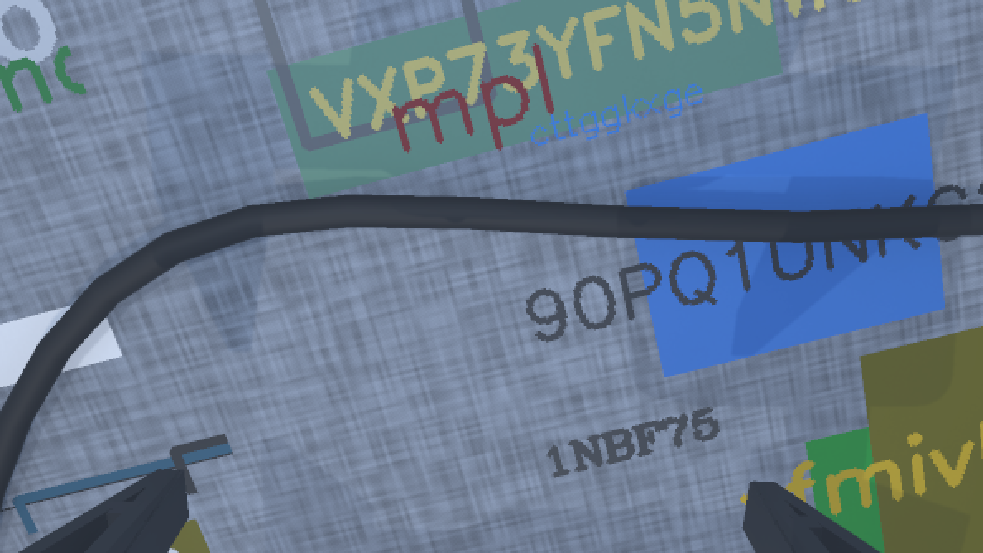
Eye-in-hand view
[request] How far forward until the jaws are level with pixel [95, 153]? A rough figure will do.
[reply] Along where the gripper points, the separation between its tips and pixel [95, 153] is 31mm.
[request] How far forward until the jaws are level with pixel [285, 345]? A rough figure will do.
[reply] Along where the gripper points, the separation between its tips and pixel [285, 345] is 30mm.
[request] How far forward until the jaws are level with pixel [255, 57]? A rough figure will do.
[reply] Along where the gripper points, the separation between its tips and pixel [255, 57] is 31mm.
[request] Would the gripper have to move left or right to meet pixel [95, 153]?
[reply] The side of the gripper that pixel [95, 153] is on is the left.
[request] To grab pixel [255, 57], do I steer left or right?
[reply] Pixel [255, 57] is positioned to the gripper's left.
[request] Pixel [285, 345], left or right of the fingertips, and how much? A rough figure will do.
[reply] Relative to the jaws, the side-to-side position of pixel [285, 345] is 40mm left.
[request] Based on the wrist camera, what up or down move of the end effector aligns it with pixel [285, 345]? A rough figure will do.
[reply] Seen from the wrist camera, pixel [285, 345] sits off the gripper axis vertically, at 17mm up.
